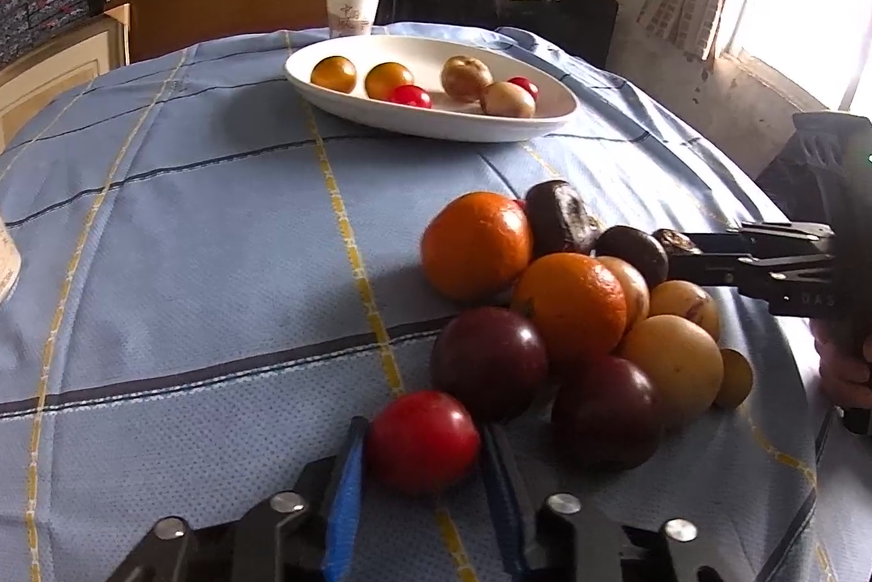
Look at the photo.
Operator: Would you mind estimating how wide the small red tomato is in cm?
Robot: 3.2 centimetres.
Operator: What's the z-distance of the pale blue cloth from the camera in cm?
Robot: 17.3 centimetres.
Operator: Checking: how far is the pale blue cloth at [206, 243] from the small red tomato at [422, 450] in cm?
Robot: 15.0 centimetres.
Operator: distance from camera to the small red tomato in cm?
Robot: 10.2 centimetres.
